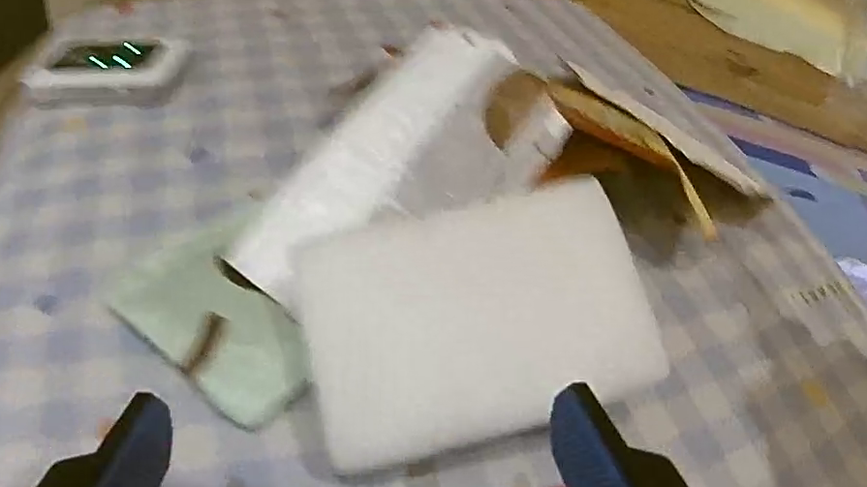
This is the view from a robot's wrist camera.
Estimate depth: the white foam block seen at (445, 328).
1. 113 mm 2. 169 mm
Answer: 2
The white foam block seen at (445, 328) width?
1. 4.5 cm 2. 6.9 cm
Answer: 2
